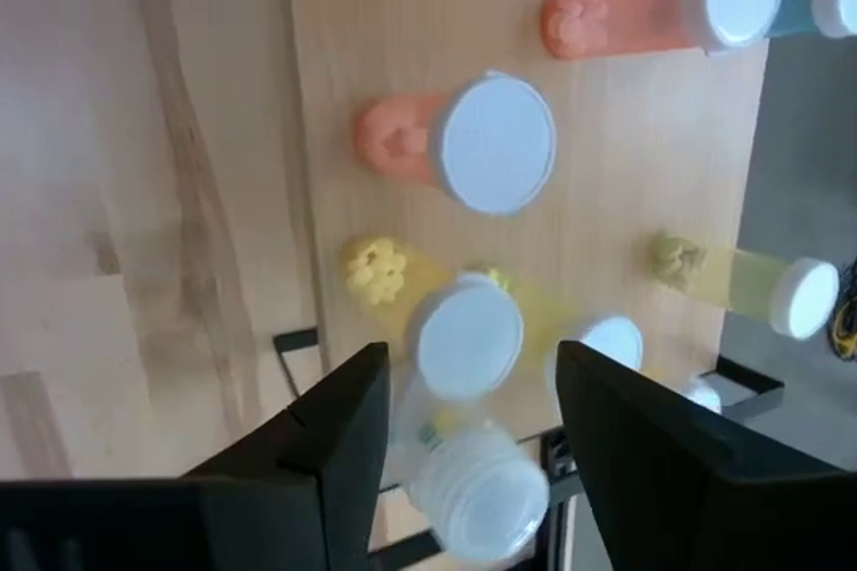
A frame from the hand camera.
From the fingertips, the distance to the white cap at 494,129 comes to 2 inches.
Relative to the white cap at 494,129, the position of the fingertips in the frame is lower.
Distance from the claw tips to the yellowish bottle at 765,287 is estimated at 5 inches.
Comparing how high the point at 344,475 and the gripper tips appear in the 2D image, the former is lower.
